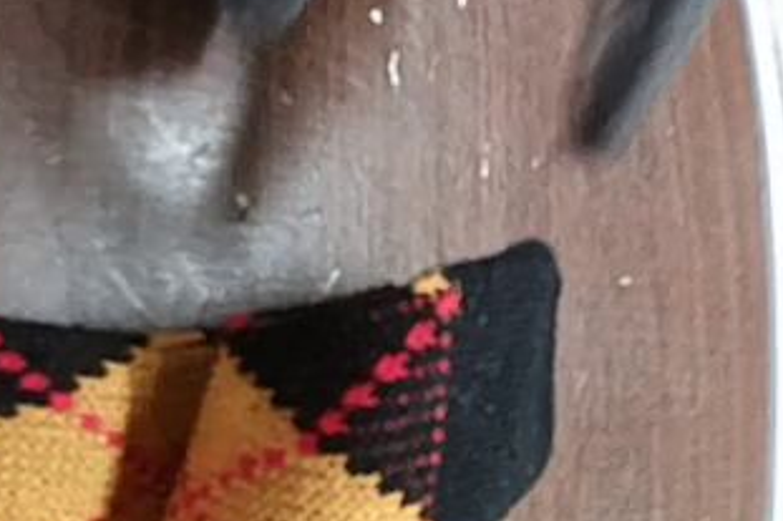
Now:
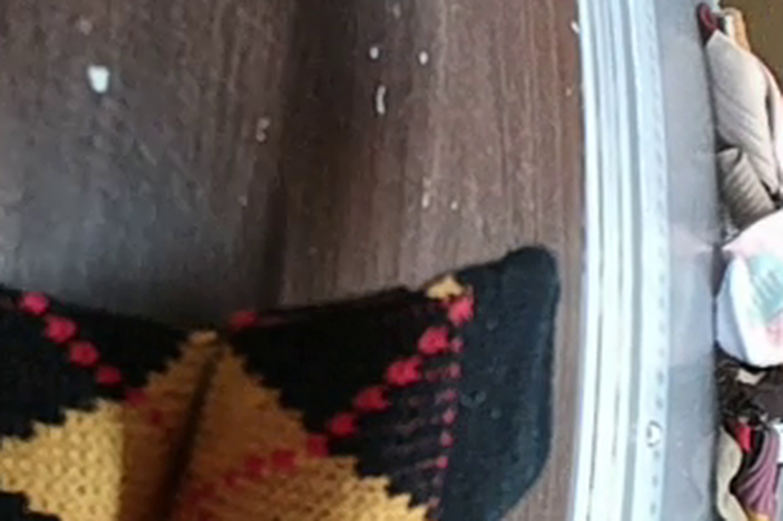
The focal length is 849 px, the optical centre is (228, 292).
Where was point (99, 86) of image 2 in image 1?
out of view
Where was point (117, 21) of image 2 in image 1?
out of view
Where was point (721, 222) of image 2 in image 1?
out of view
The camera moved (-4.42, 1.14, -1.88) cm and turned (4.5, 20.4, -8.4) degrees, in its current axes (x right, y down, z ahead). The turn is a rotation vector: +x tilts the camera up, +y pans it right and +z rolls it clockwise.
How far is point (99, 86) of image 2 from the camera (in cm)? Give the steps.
Match in image 1: out of view, so can't triangulate
Depth by eye ≈ 9.7 cm
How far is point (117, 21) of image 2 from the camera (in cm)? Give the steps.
Match in image 1: out of view, so can't triangulate
Depth by eye ≈ 9.9 cm
